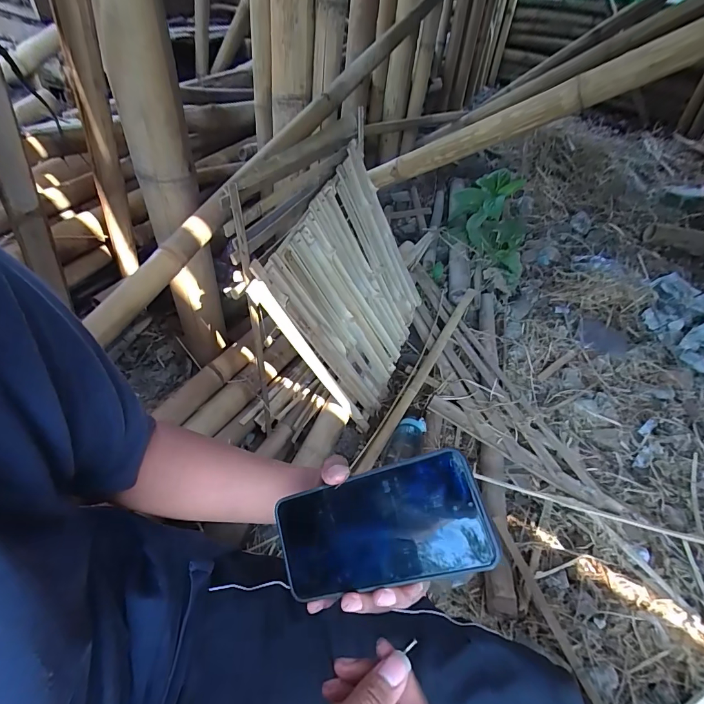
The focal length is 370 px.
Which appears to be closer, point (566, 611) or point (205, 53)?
point (566, 611)

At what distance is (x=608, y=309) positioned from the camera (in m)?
1.381

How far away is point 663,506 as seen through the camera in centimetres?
92.3

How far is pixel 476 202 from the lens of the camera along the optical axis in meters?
1.352

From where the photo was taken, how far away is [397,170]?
1.024 m

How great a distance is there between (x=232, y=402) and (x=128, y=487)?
0.507m

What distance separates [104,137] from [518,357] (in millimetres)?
1160

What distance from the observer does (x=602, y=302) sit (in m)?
1.378

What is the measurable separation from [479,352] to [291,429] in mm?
618

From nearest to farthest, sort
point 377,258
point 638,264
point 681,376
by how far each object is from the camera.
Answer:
point 377,258
point 681,376
point 638,264

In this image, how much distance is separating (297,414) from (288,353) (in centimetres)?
15.4

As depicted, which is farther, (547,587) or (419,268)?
(419,268)

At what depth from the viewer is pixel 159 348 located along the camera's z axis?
0.991 meters

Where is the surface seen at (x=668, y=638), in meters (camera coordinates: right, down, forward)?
(0.608, 0.555, 0.720)

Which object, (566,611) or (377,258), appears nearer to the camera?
(566,611)

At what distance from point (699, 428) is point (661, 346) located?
32.3 cm

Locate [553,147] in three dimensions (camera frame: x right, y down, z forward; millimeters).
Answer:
(1039, -1054, 2055)

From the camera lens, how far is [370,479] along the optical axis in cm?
27.1

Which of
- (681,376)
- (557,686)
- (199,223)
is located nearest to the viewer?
(557,686)

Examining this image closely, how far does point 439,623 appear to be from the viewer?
1.261ft

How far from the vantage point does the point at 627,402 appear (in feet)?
3.792

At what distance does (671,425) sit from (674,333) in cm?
44.2

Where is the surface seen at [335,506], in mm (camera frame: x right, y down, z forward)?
(-14, 118, 278)
